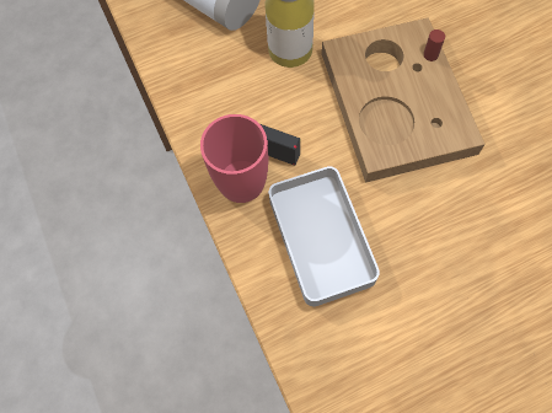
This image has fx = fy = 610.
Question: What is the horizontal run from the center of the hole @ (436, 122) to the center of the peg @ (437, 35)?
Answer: About 79 mm

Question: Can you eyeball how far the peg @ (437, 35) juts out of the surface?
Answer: About 32 mm

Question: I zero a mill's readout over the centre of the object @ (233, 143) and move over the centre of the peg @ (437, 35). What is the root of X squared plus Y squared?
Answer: About 232 mm

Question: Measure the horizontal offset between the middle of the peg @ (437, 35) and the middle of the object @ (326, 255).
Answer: About 221 mm

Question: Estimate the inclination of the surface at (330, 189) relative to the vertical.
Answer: About 89°

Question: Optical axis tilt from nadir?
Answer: About 21°

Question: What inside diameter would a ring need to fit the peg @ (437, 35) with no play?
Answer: About 16 mm

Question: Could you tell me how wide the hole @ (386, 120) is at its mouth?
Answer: About 54 mm

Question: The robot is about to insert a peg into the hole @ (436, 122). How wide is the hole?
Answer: About 11 mm

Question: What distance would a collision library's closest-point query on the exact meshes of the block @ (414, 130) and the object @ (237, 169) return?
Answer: About 89 mm

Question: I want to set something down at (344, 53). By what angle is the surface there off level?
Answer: About 0°

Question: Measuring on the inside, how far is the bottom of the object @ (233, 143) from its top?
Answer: About 80 mm

